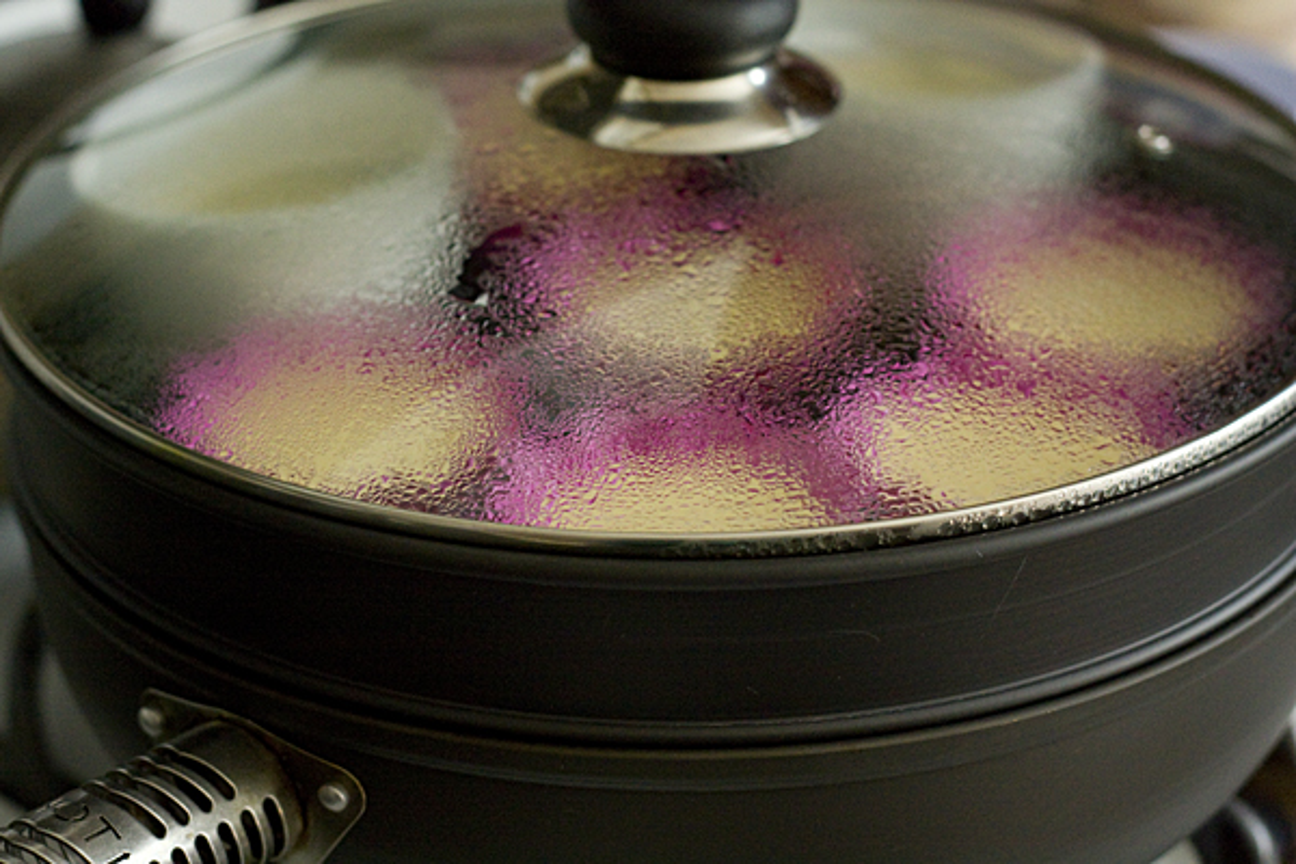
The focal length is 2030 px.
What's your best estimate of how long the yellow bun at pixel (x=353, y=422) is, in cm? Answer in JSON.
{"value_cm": 6.2}
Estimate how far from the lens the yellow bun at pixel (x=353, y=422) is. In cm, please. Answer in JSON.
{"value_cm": 41.6}
